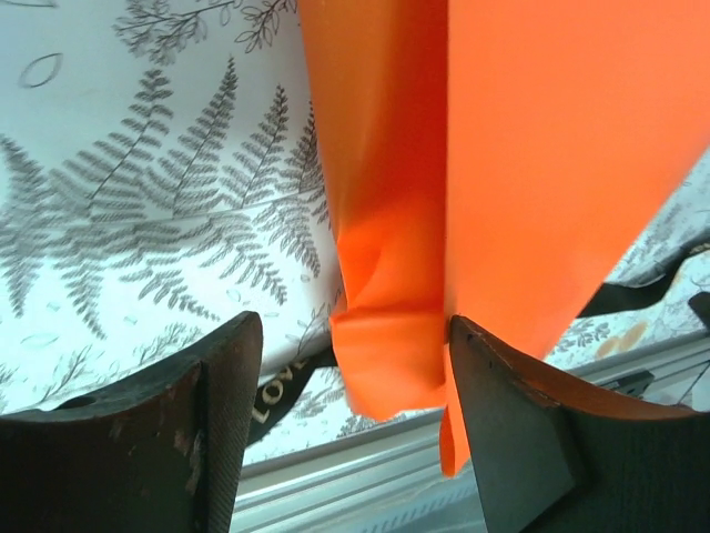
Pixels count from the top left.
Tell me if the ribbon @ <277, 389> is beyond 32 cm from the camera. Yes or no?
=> no
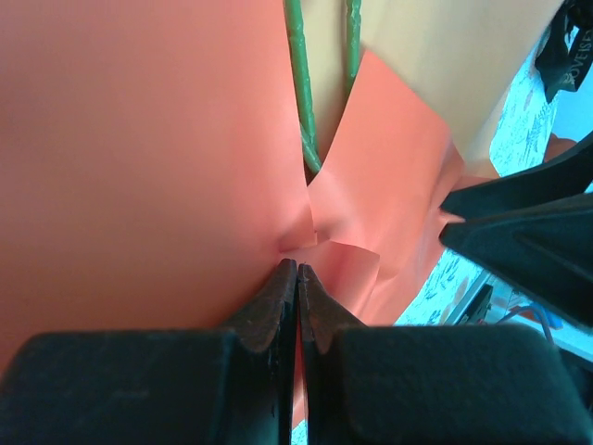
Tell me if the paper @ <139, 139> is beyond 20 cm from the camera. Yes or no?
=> no
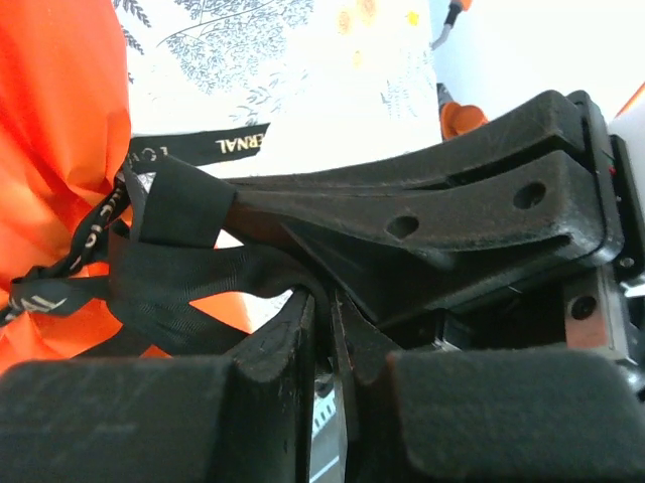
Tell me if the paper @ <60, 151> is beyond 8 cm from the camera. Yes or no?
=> yes
